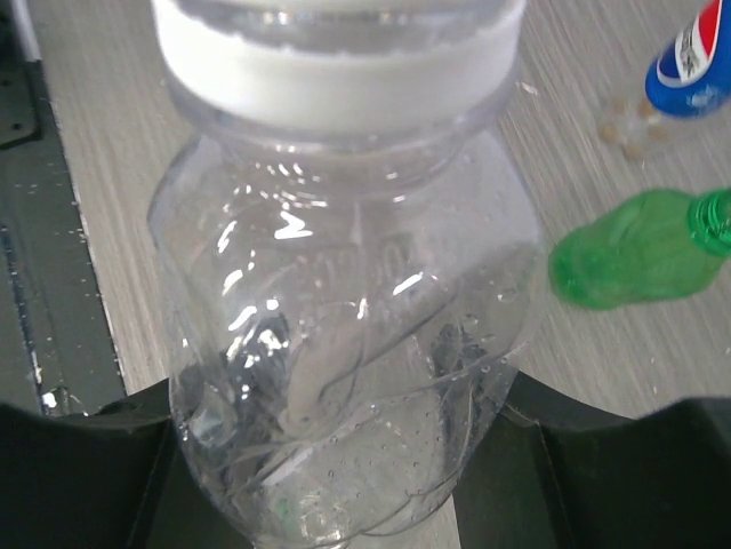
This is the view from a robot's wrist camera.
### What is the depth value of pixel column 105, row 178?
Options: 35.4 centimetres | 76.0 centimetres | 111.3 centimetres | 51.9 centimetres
35.4 centimetres

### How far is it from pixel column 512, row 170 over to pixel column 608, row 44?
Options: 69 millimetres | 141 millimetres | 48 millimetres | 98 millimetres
141 millimetres

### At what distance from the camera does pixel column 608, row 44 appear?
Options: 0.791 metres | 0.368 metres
0.368 metres

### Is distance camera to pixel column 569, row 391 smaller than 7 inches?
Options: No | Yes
No

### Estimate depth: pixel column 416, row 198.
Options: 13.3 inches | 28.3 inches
13.3 inches

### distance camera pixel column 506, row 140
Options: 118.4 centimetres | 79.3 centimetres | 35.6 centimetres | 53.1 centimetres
35.6 centimetres

